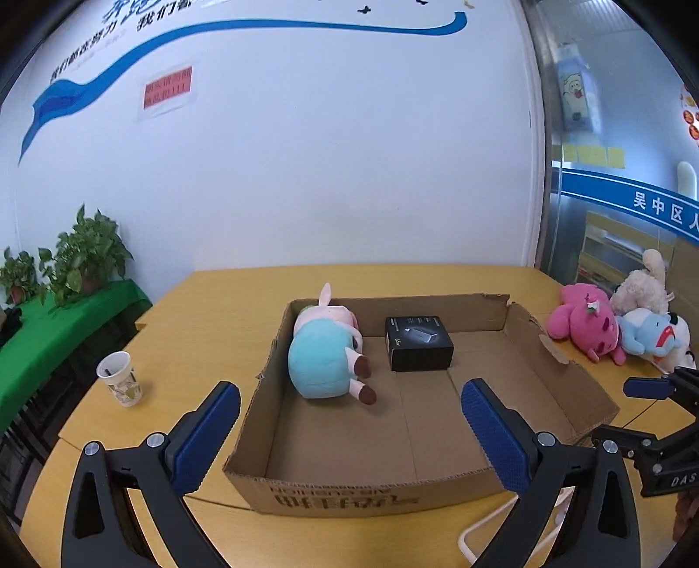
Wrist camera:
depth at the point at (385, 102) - 68 centimetres
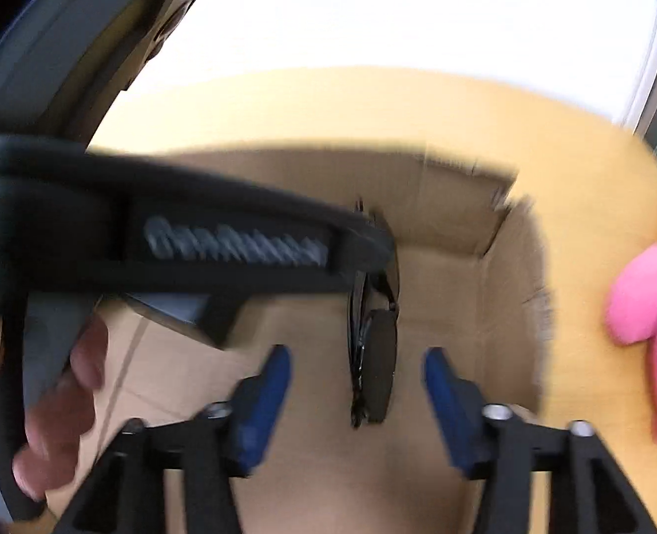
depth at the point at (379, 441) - 15 centimetres
